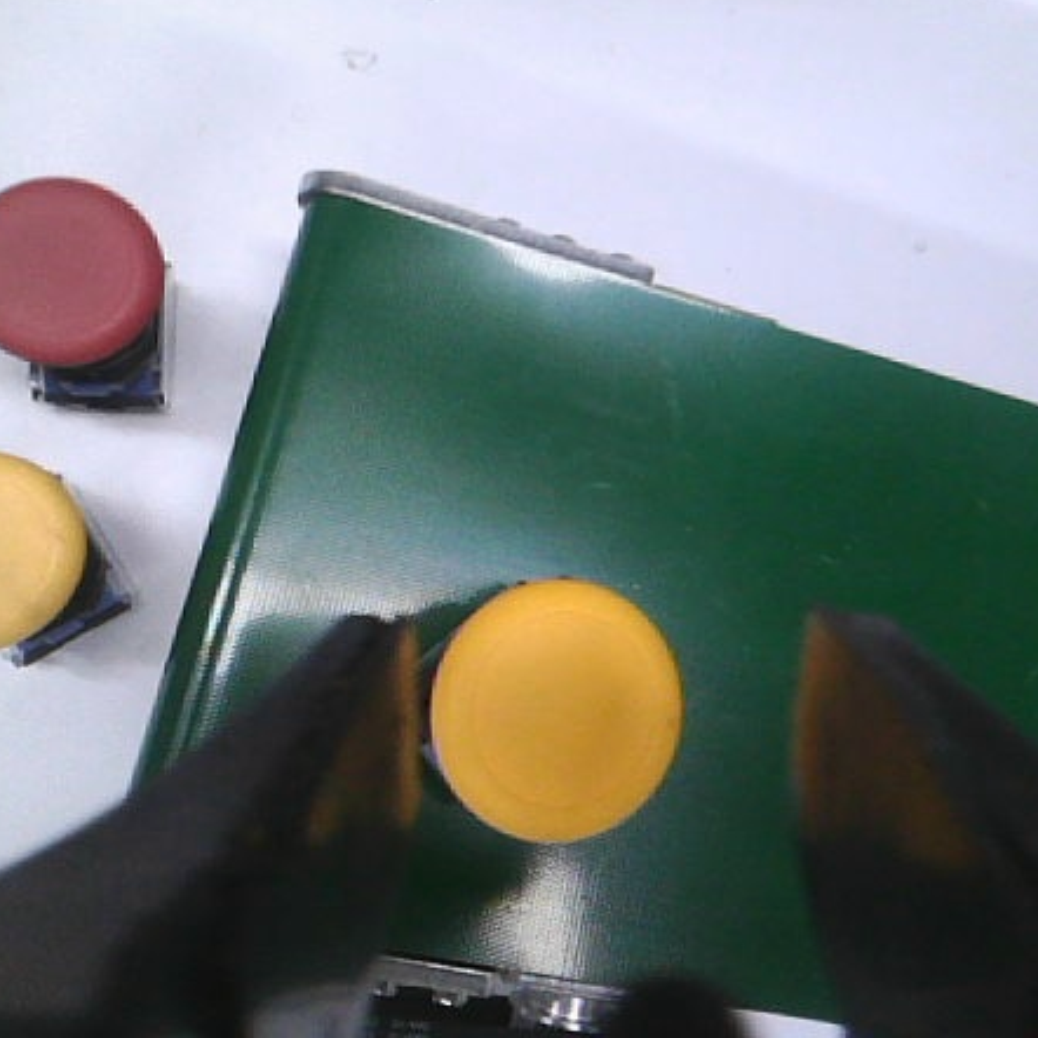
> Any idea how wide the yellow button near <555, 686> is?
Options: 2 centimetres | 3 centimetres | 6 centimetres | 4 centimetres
4 centimetres
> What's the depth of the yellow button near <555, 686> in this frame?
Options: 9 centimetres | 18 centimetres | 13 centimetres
18 centimetres
